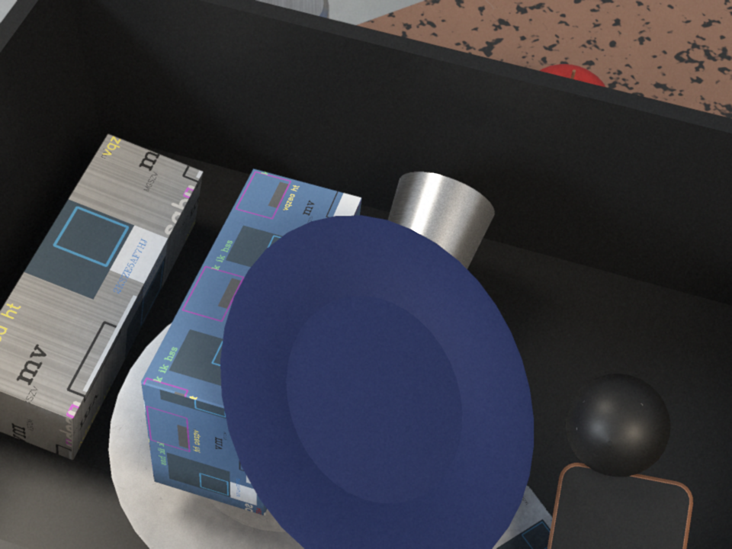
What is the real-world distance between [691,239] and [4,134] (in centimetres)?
47.0

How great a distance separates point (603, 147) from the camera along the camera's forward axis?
73.4cm

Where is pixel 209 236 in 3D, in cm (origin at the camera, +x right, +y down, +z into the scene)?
(-11.7, -2.8, 83.7)

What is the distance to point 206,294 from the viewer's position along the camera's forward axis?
0.591 metres

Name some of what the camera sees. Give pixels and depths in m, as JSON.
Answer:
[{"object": "plate", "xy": [375, 391], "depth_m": 0.586}]

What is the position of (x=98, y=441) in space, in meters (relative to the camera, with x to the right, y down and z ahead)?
(-0.176, 0.109, 0.738)

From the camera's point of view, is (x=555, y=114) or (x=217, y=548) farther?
(x=555, y=114)

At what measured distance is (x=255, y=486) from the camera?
0.516 metres

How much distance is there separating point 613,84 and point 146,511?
543 mm

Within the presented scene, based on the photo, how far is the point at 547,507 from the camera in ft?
2.374

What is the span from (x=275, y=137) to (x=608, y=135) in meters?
0.246

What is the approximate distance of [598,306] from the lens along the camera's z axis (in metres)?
0.815

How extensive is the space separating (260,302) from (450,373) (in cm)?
12.5

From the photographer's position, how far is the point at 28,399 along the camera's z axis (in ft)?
2.215

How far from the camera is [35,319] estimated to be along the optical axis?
27.69 inches

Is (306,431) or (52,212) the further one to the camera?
(52,212)

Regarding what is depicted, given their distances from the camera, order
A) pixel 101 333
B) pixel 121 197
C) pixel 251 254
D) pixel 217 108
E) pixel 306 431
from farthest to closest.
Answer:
pixel 217 108, pixel 121 197, pixel 101 333, pixel 251 254, pixel 306 431

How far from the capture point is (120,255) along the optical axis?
2.428 ft
